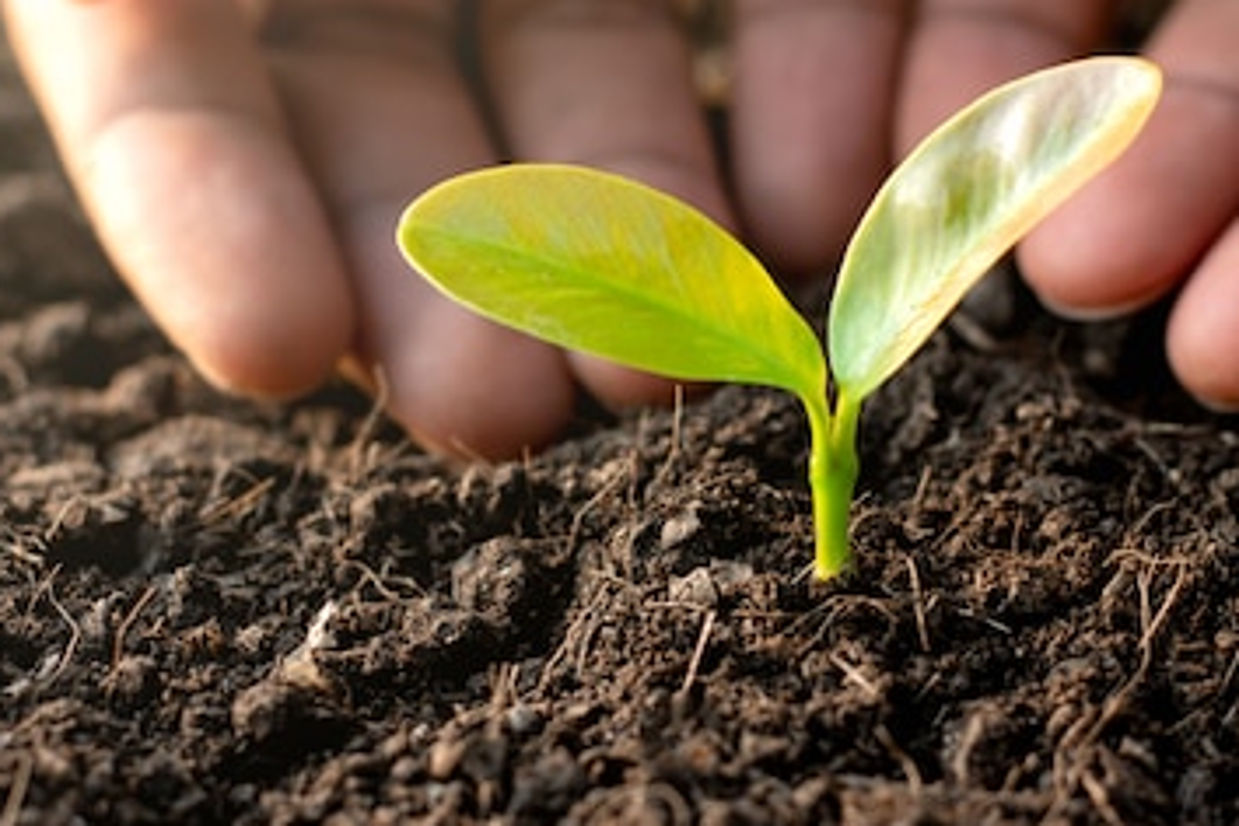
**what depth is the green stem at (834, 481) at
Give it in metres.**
0.277 metres

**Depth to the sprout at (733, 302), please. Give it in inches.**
10.8 inches

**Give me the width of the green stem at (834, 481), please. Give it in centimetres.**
0.4 centimetres

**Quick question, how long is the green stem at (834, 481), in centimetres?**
1.6 centimetres

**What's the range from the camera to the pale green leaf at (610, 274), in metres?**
0.272 metres

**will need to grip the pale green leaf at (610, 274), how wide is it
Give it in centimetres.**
1.5 centimetres

